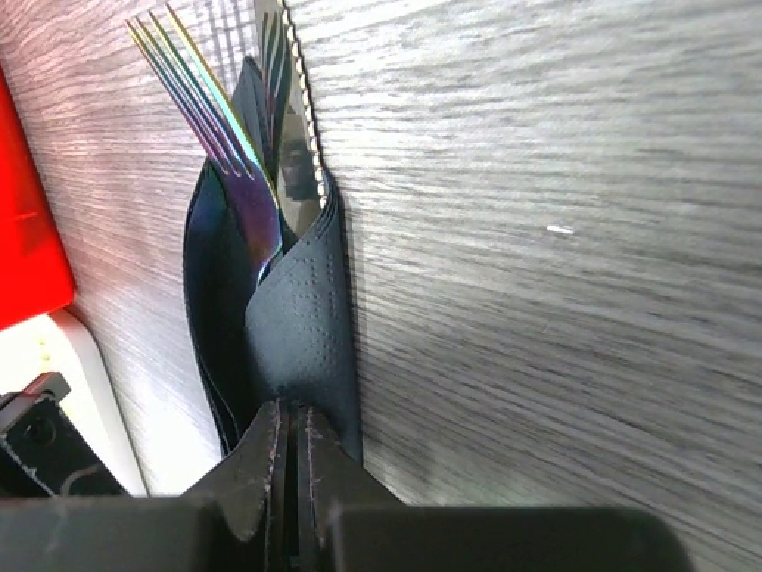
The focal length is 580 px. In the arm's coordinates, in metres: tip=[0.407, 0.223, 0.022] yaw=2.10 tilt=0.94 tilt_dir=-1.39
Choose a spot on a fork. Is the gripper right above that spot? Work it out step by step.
Fork: at (208, 111)
Where the gripper would land: (333, 401)
Error right in the image: about -0.045 m
Error up in the image: about 0.068 m
Image right, in the arm's axes = (cos(yaw), sin(yaw)) = (cos(2.10), sin(2.10)) = (-0.505, 0.863)
Image up, in the arm's axes = (-sin(yaw), cos(yaw)) = (-0.863, -0.505)
Move = error right * image right + error up * image up = -0.045 * (-0.505, 0.863) + 0.068 * (-0.863, -0.505) = (-0.036, -0.073) m
Target = tip + move = (0.407, 0.223) + (-0.036, -0.073) = (0.371, 0.150) m
Length of the move = sqrt((-0.036)^2 + (-0.073)^2) = 0.081 m
Lined up (within 0.02 m)? 0.081 >= 0.02, so no
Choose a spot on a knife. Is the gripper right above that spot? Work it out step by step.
Knife: at (294, 158)
Where the gripper would land: (333, 401)
Error right in the image: about -0.011 m
Error up in the image: about 0.063 m
Image right, in the arm's axes = (cos(yaw), sin(yaw)) = (cos(2.10), sin(2.10)) = (-0.505, 0.863)
Image up, in the arm's axes = (-sin(yaw), cos(yaw)) = (-0.863, -0.505)
Move = error right * image right + error up * image up = -0.011 * (-0.505, 0.863) + 0.063 * (-0.863, -0.505) = (-0.049, -0.041) m
Target = tip + move = (0.407, 0.223) + (-0.049, -0.041) = (0.358, 0.182) m
Length of the move = sqrt((-0.049)^2 + (-0.041)^2) = 0.064 m
Lined up (within 0.02 m)? 0.064 >= 0.02, so no
